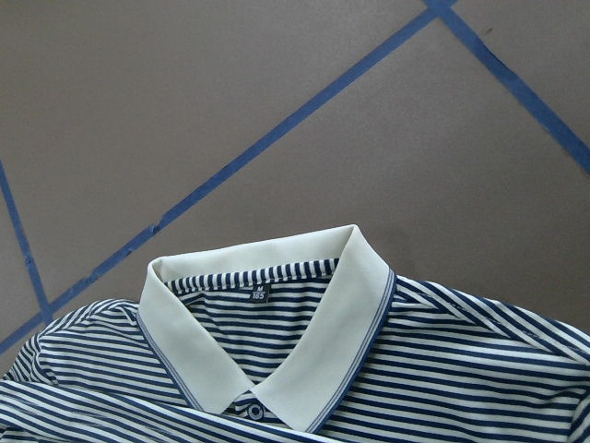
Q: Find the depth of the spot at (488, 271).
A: 24.9 centimeters
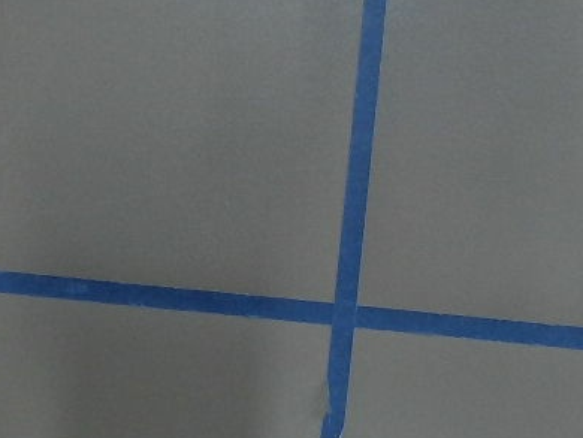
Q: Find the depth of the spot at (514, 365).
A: 30.4 centimeters
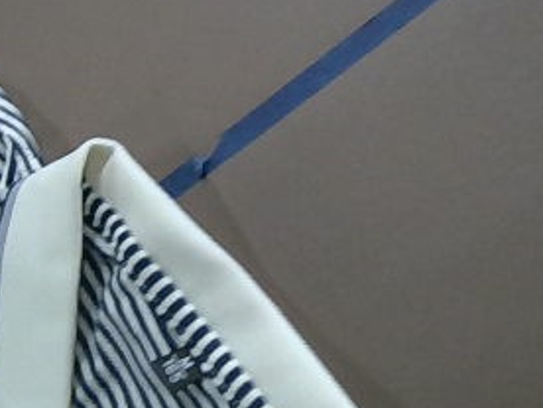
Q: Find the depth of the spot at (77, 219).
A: 33.2 centimeters
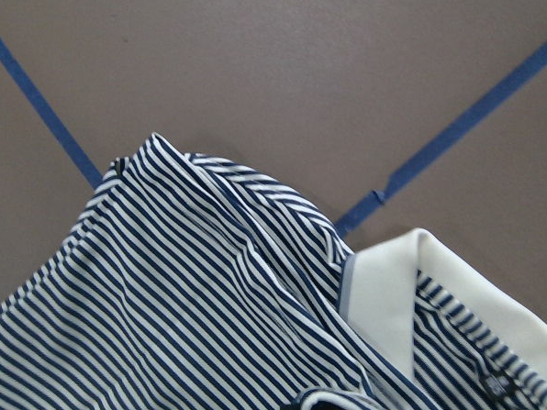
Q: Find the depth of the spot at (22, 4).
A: 30.1 centimeters
